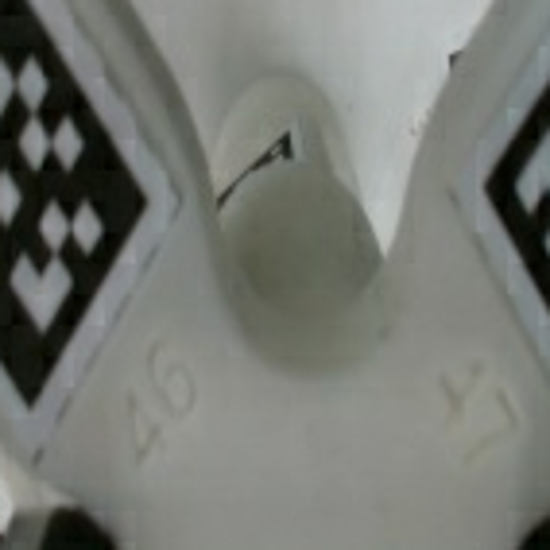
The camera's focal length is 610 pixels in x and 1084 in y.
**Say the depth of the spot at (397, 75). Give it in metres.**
Roughly 0.143 m.

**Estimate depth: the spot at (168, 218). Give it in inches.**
Roughly 2.2 in.

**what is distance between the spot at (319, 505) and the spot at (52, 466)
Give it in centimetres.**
Roughly 2.7 cm.

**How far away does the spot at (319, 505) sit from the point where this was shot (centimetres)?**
Roughly 6.3 cm.

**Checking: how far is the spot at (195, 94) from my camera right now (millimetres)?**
Roughly 141 mm.

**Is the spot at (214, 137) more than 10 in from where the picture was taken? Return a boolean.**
False

